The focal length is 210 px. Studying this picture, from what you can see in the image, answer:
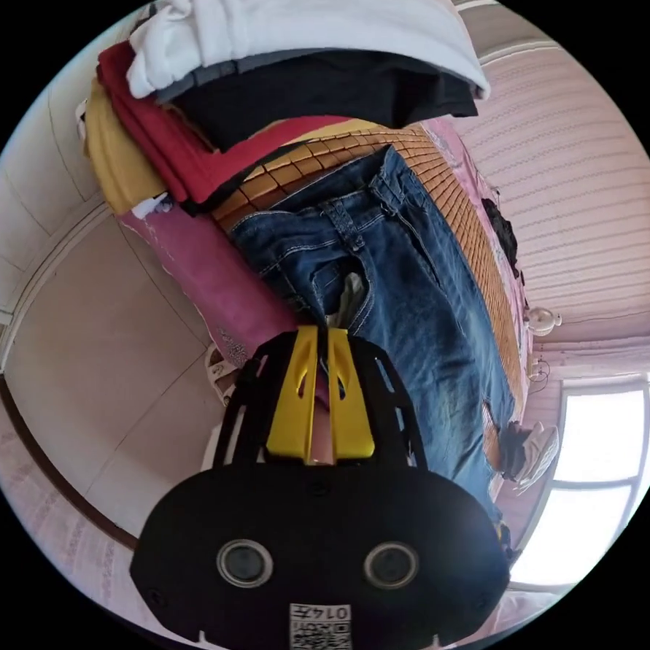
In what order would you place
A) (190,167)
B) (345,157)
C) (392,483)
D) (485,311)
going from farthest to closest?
1. (485,311)
2. (345,157)
3. (190,167)
4. (392,483)

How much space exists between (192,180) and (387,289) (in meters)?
0.239

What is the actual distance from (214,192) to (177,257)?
83 millimetres

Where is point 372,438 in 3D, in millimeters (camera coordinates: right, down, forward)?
(16, 39, 63)

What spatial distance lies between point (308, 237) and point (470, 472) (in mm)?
693

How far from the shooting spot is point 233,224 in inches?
7.10

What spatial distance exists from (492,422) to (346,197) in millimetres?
842

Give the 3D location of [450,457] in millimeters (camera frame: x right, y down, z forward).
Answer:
(265, 280, 332)

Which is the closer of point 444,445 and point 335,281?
point 335,281

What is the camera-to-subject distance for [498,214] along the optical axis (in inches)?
33.76

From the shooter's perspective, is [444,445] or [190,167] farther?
[444,445]

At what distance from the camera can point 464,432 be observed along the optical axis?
0.356 m

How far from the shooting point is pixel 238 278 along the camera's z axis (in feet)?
0.624

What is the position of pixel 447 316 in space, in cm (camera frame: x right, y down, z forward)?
(19.1, -1.3, 28.7)

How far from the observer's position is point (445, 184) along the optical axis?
1.650ft

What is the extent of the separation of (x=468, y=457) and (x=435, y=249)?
1.661 ft

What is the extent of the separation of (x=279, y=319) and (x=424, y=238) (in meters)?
0.265

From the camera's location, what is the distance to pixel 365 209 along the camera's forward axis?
24.4 centimetres

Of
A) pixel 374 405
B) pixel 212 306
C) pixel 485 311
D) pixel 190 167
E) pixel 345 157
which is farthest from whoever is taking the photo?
pixel 485 311

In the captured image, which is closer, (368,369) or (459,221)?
(368,369)

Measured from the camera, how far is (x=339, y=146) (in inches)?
10.38

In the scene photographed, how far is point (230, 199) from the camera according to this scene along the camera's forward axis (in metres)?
0.177

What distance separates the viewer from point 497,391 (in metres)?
0.565
